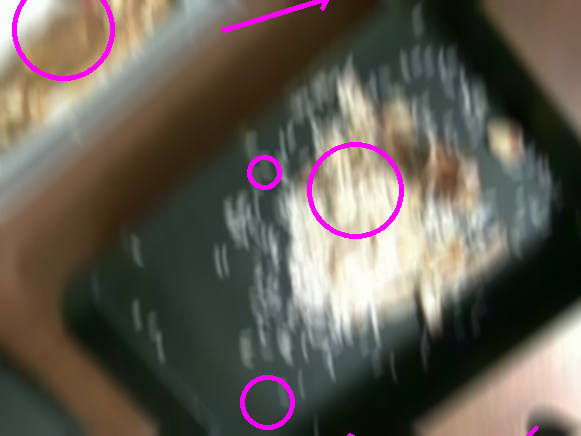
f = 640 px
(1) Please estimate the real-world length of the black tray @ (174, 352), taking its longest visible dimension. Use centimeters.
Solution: 27.8 cm
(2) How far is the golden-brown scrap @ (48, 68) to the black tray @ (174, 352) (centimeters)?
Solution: 18.2 cm
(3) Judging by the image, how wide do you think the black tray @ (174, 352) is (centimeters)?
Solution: 19.0 cm
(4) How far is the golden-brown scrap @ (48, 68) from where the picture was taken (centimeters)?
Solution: 33.8 cm
